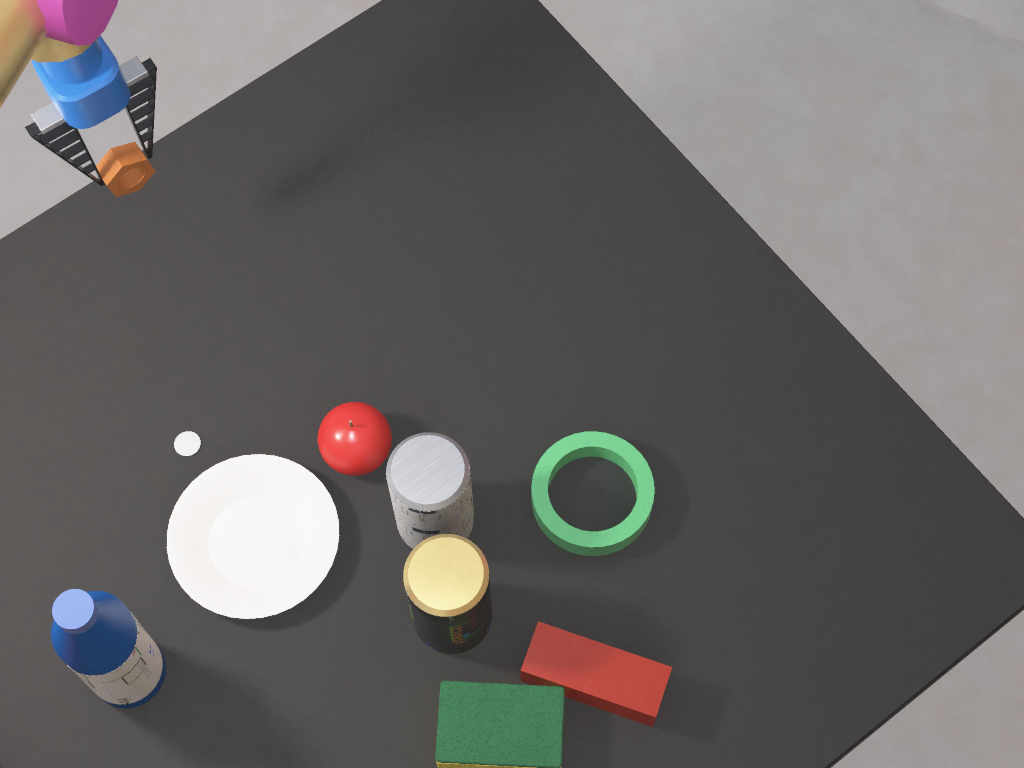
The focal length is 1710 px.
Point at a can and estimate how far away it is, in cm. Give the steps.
Position in the image: (430, 488)
Endpoints: (420, 433), (439, 534)
Size in pixels = sqrt((439 - 420)^2 + (534 - 433)^2) = 103 px
True size: about 8.6 cm
Depth = focal length * true size / size in pixels = 1710 * 8.6 / 103 = 142.8 cm
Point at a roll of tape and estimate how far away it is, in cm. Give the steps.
Position in the image: (604, 450)
Endpoints: (593, 431), (593, 555)
Size in pixels = 555 - 431 = 124 px
True size: about 10.8 cm
Depth = focal length * true size / size in pixels = 1710 * 10.8 / 124 = 148.9 cm
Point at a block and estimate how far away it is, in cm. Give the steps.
Position in the image: (596, 673)
Endpoints: (528, 651), (661, 696)
Size in pixels = sqrt((661 - 528)^2 + (696 - 651)^2) = 140 px
True size: about 11.2 cm
Depth = focal length * true size / size in pixels = 1710 * 11.2 / 140 = 136.8 cm
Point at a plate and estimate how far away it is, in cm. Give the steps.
Position in the image: (252, 536)
Endpoints: (167, 536), (338, 536)
Size in pixels = 338 - 167 = 171 px
True size: about 14.3 cm
Depth = focal length * true size / size in pixels = 1710 * 14.3 / 171 = 143.0 cm
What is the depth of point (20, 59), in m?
1.083
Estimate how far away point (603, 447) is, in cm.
145.0
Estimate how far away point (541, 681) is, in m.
1.370
